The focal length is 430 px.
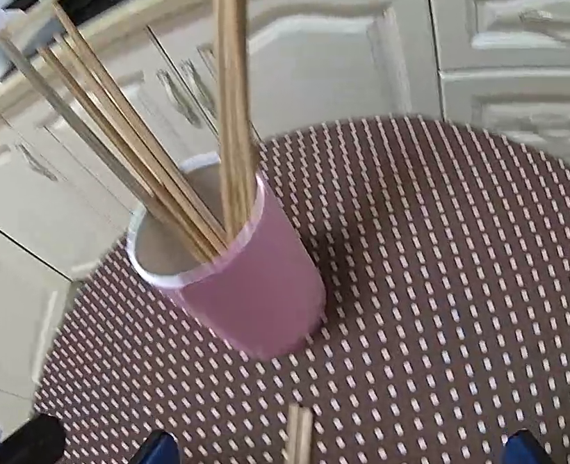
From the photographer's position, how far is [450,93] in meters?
0.653

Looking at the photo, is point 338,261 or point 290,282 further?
point 338,261

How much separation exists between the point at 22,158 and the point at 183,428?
32.93 inches

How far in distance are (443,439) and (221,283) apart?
0.150 m

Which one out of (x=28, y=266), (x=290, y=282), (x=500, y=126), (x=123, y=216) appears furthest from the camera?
(x=28, y=266)

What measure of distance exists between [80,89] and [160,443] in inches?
7.59

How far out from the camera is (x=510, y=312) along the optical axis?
0.233 meters

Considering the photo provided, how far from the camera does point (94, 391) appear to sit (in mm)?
314

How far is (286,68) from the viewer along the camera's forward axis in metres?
0.655

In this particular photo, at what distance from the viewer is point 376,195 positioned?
315 mm

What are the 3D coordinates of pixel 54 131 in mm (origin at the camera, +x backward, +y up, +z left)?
(-771, 224, 469)

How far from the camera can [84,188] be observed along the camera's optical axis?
93.4cm

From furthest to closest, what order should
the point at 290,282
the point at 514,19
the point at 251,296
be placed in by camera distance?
the point at 514,19, the point at 290,282, the point at 251,296

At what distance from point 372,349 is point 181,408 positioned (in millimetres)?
139

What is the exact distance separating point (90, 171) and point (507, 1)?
0.850 m

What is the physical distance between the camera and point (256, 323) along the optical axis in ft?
0.765

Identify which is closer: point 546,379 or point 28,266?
point 546,379

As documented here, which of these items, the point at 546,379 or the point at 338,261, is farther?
the point at 338,261

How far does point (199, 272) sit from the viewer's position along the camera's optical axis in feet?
0.625

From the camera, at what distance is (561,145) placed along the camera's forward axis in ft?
2.272

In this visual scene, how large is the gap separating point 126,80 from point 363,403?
0.662 m

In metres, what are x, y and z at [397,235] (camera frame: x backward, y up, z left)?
(-0.291, -0.001, -0.077)

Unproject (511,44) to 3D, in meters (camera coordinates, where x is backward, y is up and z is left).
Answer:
(-0.546, 0.304, -0.326)
